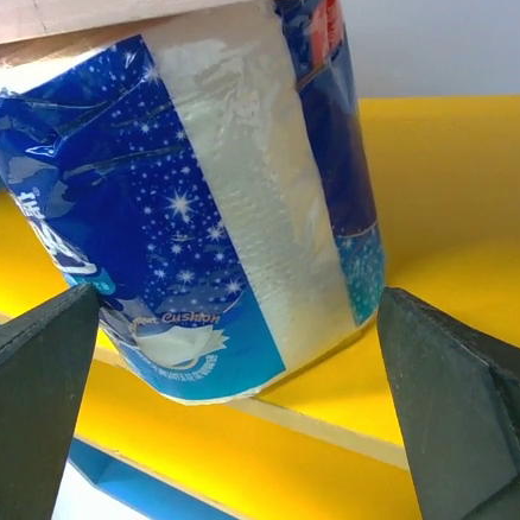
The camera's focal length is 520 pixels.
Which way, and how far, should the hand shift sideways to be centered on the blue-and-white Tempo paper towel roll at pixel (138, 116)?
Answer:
The lateral shift required before the jaws line up with the blue-and-white Tempo paper towel roll at pixel (138, 116) is 0.020 m to the left.
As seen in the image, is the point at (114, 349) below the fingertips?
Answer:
Yes.
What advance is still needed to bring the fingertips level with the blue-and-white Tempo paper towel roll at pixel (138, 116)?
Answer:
Along where the gripper points, the separation between its tips and the blue-and-white Tempo paper towel roll at pixel (138, 116) is 0.007 m.
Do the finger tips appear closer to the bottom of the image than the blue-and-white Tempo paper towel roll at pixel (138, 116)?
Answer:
Yes.
